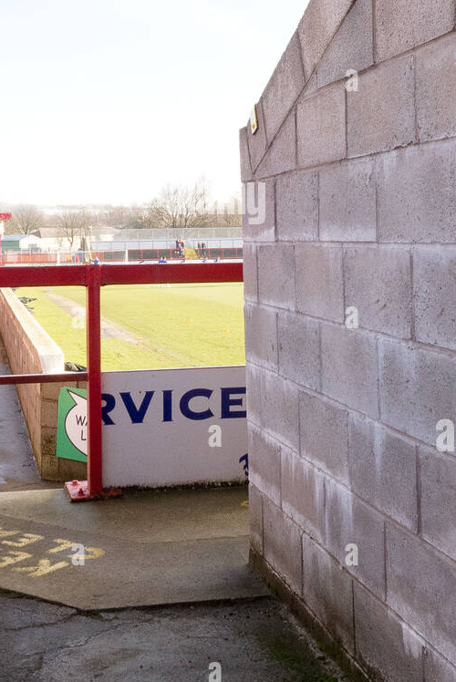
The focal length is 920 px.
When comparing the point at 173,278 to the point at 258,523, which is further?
the point at 173,278

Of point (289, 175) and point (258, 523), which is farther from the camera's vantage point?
point (258, 523)

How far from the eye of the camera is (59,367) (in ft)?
31.7

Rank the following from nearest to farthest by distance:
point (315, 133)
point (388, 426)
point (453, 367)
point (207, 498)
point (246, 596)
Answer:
1. point (453, 367)
2. point (388, 426)
3. point (315, 133)
4. point (246, 596)
5. point (207, 498)

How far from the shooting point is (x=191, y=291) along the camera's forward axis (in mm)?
71902

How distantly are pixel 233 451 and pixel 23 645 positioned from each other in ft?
11.2

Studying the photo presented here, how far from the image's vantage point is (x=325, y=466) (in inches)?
175

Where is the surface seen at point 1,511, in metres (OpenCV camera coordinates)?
(-1.74, 1.29, 7.21)

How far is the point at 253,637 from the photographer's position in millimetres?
4825

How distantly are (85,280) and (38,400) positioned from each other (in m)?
3.12

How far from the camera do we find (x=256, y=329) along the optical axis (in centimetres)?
549

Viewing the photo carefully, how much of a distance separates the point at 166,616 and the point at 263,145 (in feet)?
8.70

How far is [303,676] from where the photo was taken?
4.38 m

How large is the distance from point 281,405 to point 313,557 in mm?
817

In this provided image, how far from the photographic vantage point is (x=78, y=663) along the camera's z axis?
4584 millimetres

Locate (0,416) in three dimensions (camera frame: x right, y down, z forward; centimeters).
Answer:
(-374, 122, 1530)

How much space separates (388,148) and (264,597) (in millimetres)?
2852

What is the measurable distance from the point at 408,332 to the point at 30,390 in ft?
31.4

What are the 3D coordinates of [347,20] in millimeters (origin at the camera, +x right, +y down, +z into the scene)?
(523, -1402, 3922)

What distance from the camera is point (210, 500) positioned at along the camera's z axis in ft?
24.8

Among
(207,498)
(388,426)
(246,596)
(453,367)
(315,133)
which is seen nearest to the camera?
(453,367)

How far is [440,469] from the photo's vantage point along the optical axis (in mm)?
3269

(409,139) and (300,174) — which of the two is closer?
(409,139)
